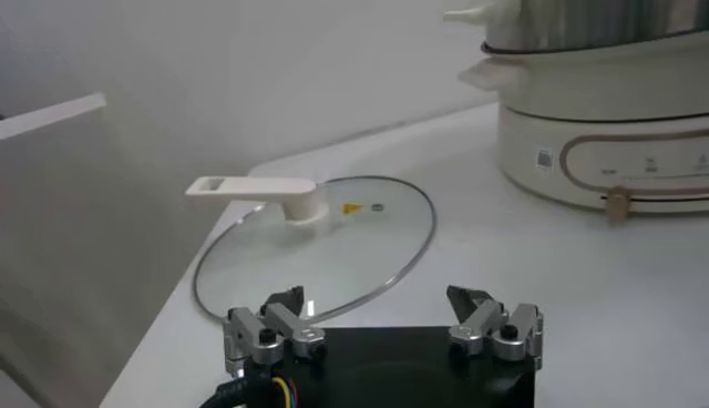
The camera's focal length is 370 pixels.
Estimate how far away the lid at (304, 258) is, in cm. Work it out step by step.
True size ≈ 27.2 cm
Opposite edges: (195, 298), (435, 211)
Apparent size = √((435 - 195)² + (298 - 211)²) = 255 px
Distance from the camera = focal length × true size / apparent size = 370 × 27.2 / 255 = 39.5 cm
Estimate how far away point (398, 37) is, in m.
0.65
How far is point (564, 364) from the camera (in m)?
0.22
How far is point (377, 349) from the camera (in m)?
0.16
